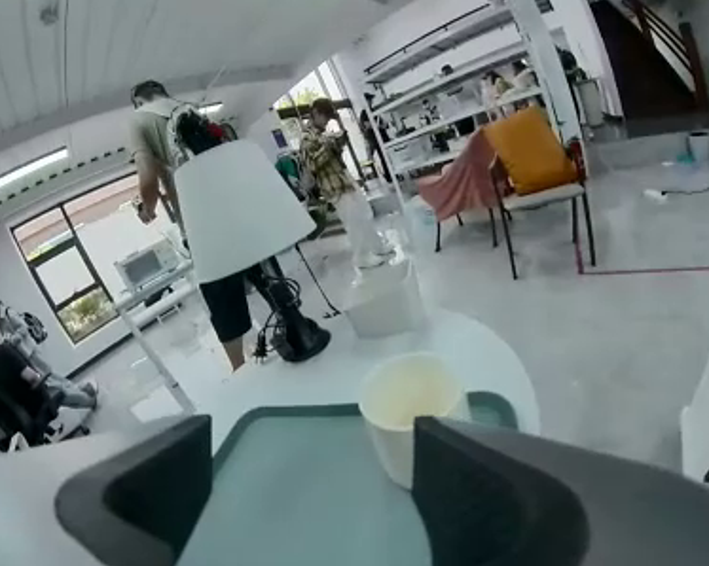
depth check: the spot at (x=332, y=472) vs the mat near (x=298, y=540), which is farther The spot at (x=332, y=472).
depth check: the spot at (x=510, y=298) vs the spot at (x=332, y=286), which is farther The spot at (x=332, y=286).
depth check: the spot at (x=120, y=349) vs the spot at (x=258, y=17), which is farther The spot at (x=120, y=349).
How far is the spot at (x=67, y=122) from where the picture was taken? Approximately 5.8 ft.
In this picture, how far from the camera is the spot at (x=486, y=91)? Approximately 8.3 ft.
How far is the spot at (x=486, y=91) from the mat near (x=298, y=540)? Approximately 11.4 ft.
